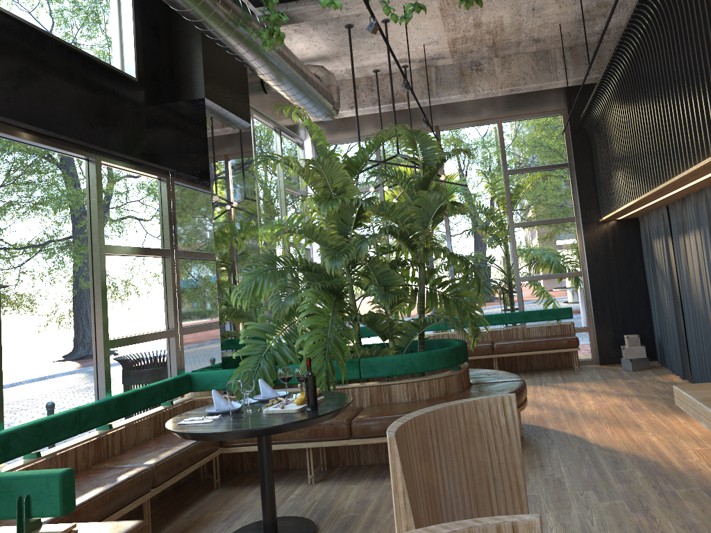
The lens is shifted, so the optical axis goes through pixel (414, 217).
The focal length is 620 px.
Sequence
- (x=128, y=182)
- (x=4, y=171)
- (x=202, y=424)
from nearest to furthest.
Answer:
1. (x=202, y=424)
2. (x=4, y=171)
3. (x=128, y=182)

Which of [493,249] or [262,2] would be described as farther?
[493,249]

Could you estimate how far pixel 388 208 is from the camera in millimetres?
6189

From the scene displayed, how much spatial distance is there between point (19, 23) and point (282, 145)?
5065mm

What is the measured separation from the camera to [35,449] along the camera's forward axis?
11.5ft

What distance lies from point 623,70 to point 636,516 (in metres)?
4.39

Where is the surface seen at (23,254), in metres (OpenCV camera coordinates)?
(-2.44, 0.23, 3.85)

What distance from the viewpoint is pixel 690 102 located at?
4.46 meters

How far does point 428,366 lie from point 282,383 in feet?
4.00

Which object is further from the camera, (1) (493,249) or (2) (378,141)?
(1) (493,249)

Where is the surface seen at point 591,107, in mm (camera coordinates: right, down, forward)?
(2317, -1437, 8051)

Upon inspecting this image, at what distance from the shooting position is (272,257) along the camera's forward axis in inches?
226

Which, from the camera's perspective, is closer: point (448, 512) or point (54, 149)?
point (448, 512)

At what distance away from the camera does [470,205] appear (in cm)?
943

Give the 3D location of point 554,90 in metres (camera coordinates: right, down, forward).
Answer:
(2.11, -1.91, 9.30)

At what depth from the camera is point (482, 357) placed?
28.0 ft

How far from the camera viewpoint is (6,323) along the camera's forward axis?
3.67 meters

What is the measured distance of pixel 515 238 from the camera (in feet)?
30.5

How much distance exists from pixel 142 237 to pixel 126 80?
1.28 meters

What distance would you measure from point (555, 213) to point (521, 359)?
221 centimetres

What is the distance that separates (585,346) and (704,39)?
5.87m

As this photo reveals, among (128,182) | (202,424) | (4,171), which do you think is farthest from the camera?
(128,182)

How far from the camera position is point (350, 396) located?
12.7 feet
